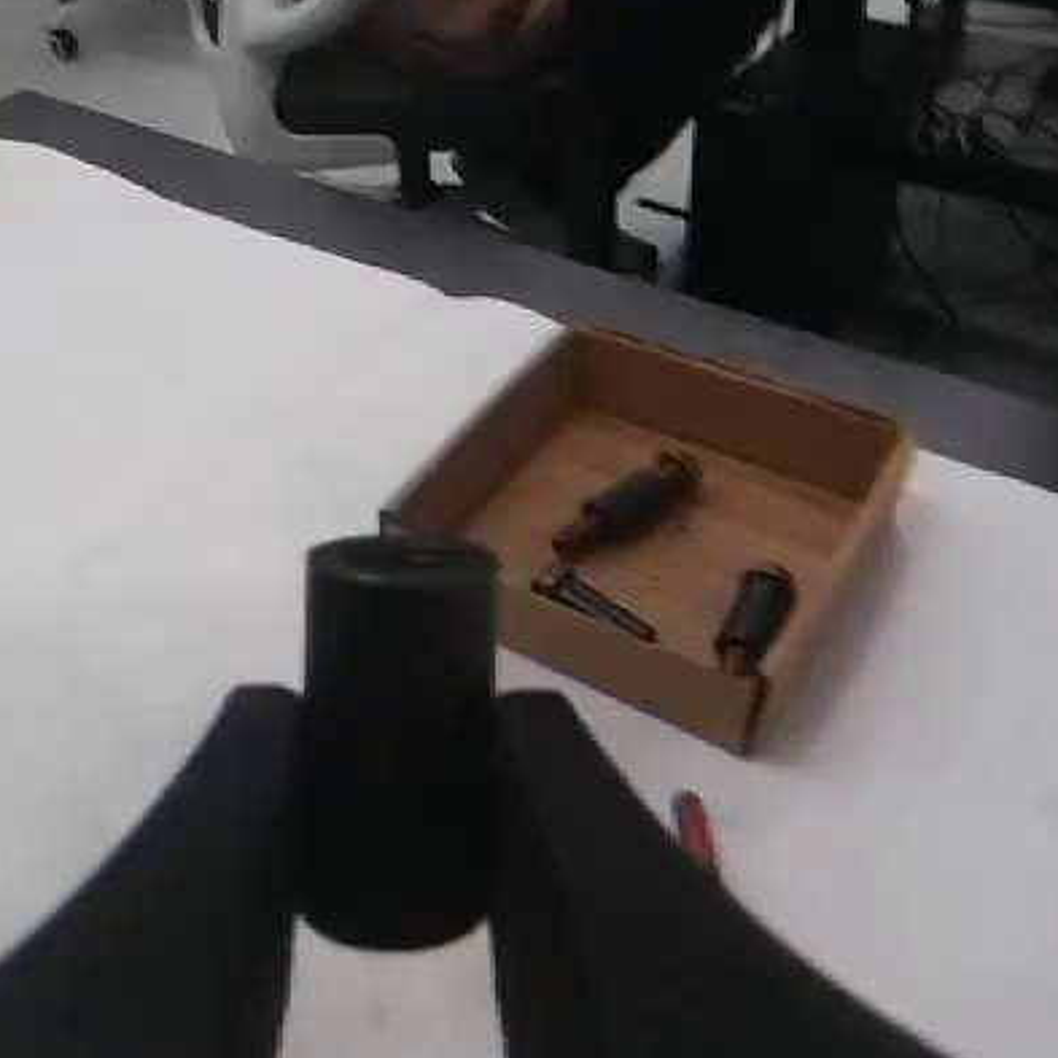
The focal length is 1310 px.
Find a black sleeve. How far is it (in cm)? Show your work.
Location: (397, 728)
Edge pixels: (390, 951), (404, 537)
Apparent span = √((404 − 390)² + (951 − 537)²) = 414 px
Real span ≈ 3.6 cm
Distance = focal length × real span ÷ apparent span = 1310 × 3.6 ÷ 414 = 11.4 cm
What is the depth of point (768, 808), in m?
0.432
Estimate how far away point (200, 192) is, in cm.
80.8
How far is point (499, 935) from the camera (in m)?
0.111
